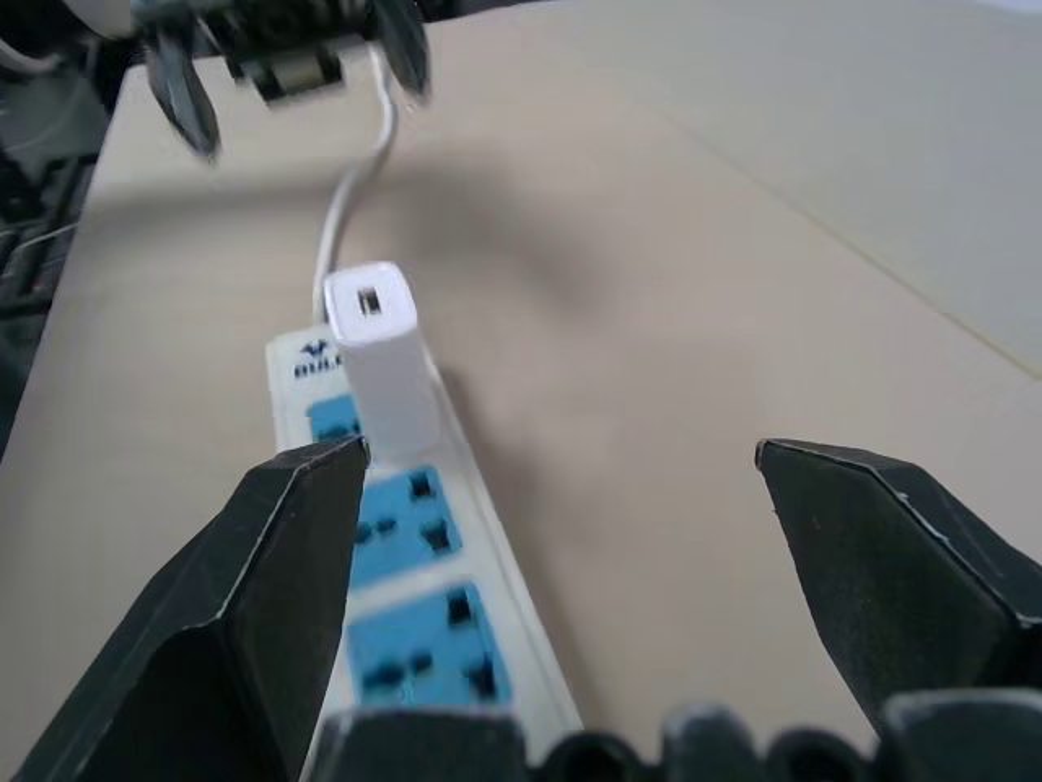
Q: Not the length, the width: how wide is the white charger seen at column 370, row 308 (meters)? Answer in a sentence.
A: The width across the white charger seen at column 370, row 308 works out to 0.023 m.
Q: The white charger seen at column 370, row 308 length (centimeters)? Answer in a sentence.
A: The physical length of the white charger seen at column 370, row 308 comes to roughly 6.2 cm.
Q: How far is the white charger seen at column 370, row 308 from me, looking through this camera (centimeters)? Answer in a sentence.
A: The z-distance from the camera to the white charger seen at column 370, row 308 is 18.6 cm.
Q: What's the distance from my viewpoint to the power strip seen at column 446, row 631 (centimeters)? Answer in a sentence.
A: From the viewpoint of this photo, the power strip seen at column 446, row 631 is 17.0 cm away.
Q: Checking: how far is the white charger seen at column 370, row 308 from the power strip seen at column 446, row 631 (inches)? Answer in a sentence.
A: The white charger seen at column 370, row 308 and the power strip seen at column 446, row 631 sit about 3.6 in from each other.
